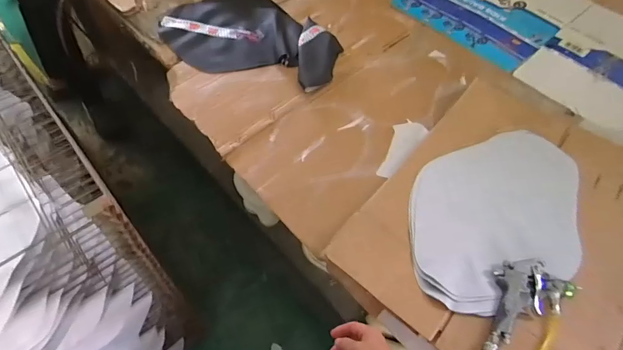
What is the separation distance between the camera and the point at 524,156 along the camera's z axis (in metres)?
0.814

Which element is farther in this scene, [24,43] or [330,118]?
[24,43]

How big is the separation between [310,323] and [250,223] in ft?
1.318

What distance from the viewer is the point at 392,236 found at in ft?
2.508

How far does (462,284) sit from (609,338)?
0.824 feet

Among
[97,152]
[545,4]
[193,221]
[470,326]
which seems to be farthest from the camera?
[97,152]

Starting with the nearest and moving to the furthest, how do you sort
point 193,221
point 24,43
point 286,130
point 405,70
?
point 286,130, point 405,70, point 193,221, point 24,43

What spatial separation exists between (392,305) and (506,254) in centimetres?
24.2

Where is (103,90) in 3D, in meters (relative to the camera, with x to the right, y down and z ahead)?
(-0.924, -0.375, 1.774)

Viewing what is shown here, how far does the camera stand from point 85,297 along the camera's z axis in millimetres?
770

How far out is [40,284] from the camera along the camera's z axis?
0.674 metres

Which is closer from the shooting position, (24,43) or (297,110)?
(297,110)

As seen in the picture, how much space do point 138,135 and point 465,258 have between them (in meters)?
1.535

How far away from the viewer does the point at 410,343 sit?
701 mm

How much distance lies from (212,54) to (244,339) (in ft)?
3.021

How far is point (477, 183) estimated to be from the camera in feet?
2.659

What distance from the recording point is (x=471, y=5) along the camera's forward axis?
117.3 cm

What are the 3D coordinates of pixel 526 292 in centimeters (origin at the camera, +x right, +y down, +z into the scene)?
(37.6, 20.6, 69.8)

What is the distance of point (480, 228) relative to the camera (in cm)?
77.4

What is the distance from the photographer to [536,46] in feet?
3.604

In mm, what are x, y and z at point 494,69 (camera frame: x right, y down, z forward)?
(458, -264, 999)

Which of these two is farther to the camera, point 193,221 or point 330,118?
point 193,221

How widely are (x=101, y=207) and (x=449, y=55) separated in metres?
0.895
